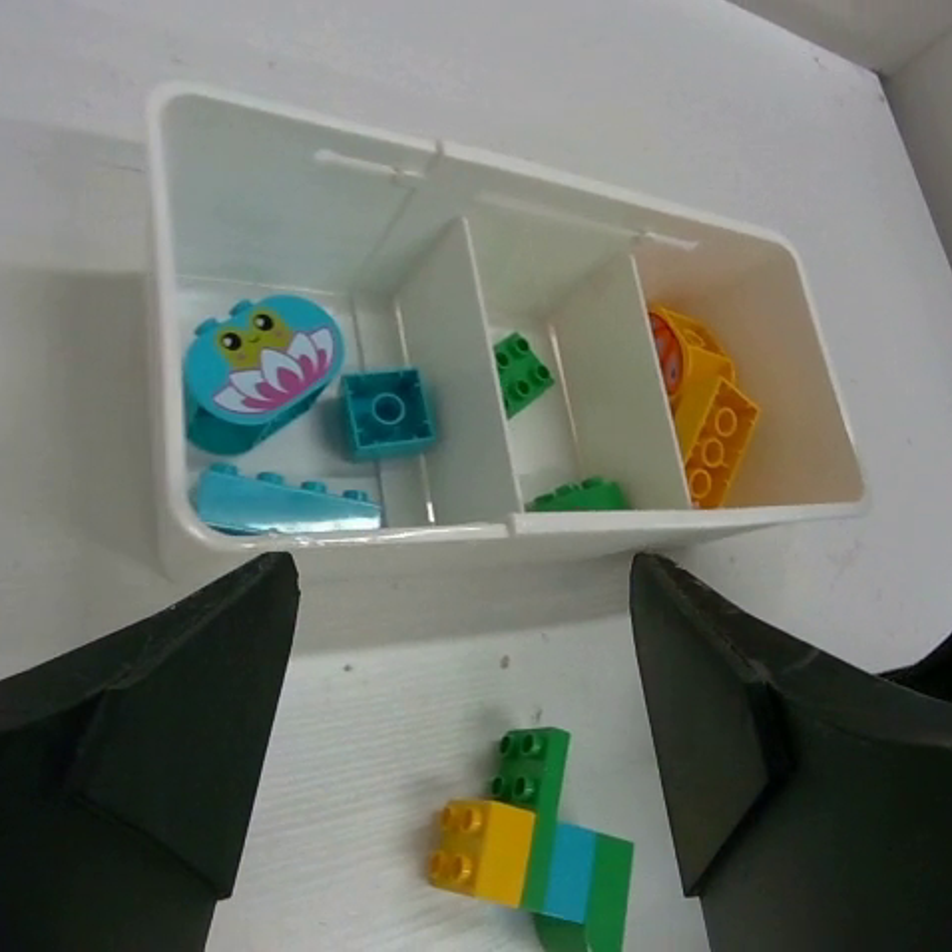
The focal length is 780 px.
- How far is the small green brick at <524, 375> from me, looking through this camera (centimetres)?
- around 36.3 cm
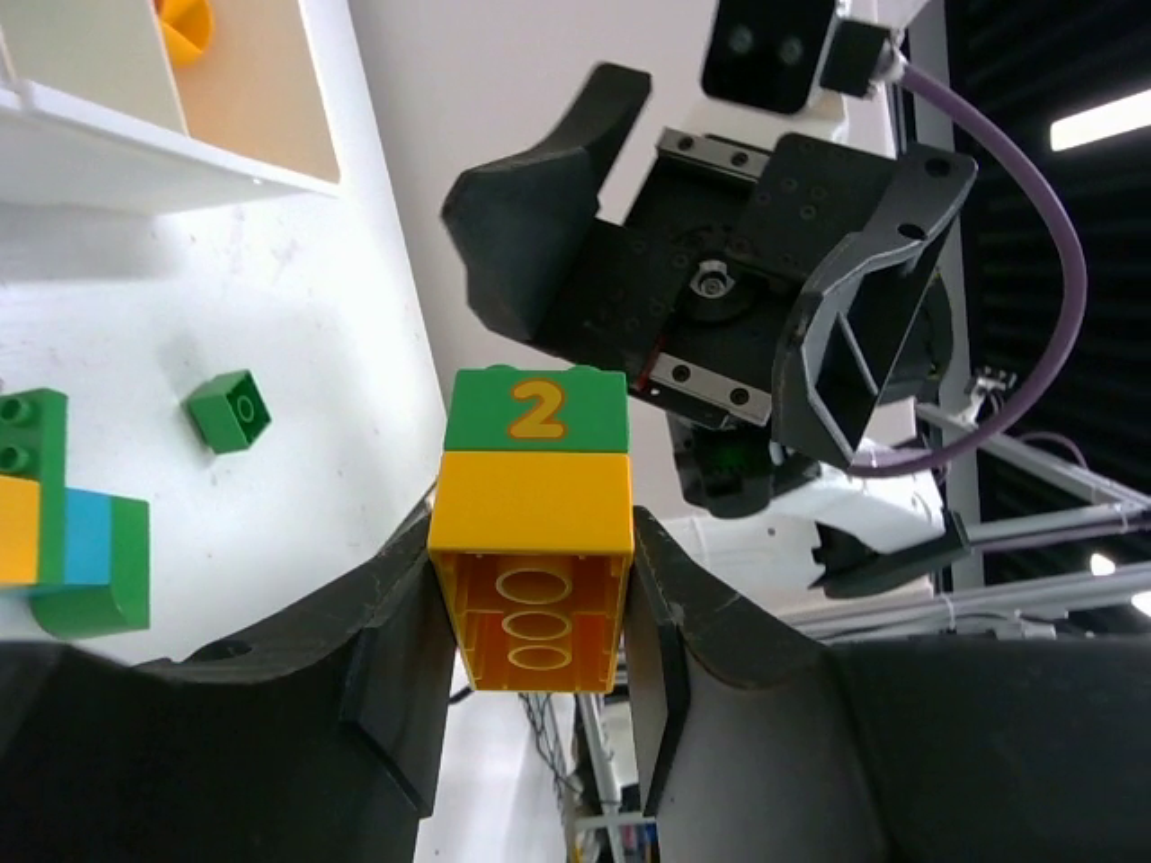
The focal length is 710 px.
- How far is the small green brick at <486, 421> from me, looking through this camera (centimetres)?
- around 12.2 cm
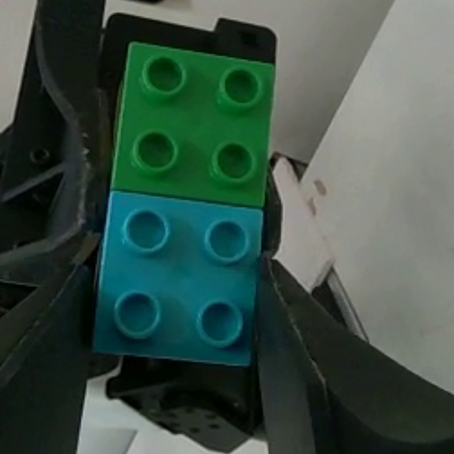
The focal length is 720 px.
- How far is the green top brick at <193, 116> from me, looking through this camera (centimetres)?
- around 14.7 cm
